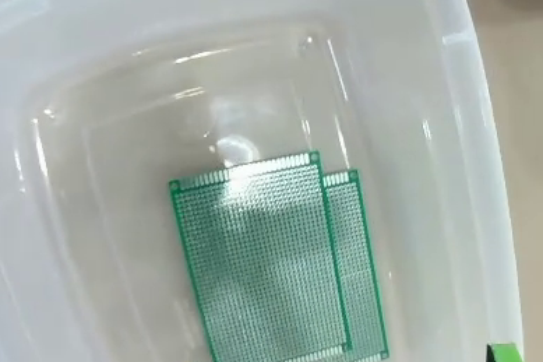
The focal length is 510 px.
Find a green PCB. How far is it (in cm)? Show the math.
Location: (253, 221)
Opposite edges: (192, 283), (332, 251)
Apparent span = √((332 - 192)² + (283 - 251)²) = 144 px
Real span ≈ 8.0 cm
Depth = focal length · real span / apparent span = 510 · 8.0 / 144 = 28.3 cm
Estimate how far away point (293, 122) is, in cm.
26.6
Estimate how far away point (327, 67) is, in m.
0.264
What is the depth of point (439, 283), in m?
0.315
